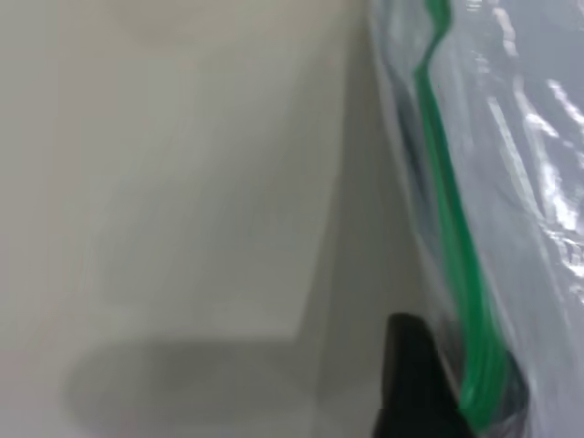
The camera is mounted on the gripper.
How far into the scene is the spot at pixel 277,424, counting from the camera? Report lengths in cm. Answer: 16.6
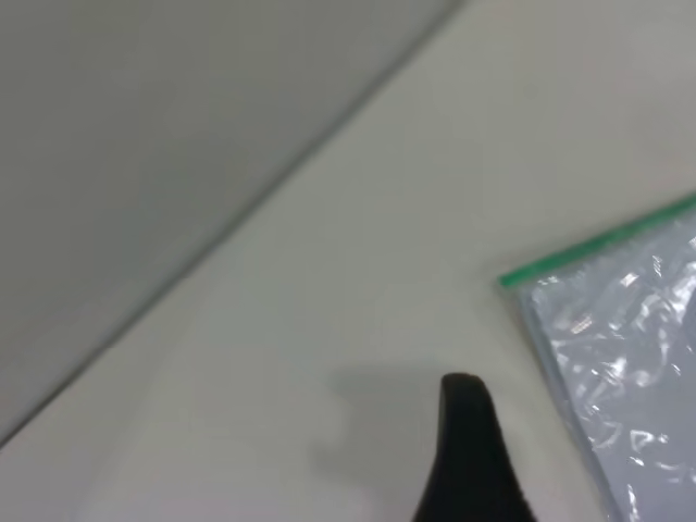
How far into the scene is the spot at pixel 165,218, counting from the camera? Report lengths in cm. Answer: 50.8
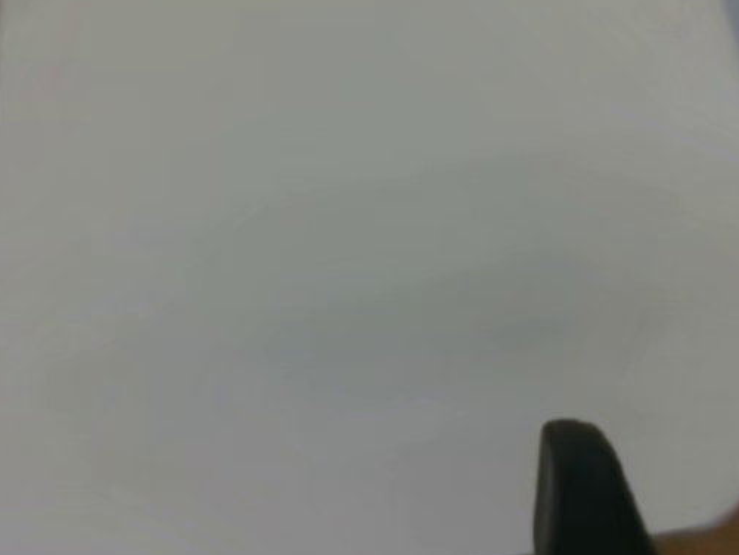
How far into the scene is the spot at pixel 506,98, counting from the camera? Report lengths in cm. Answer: 53.0
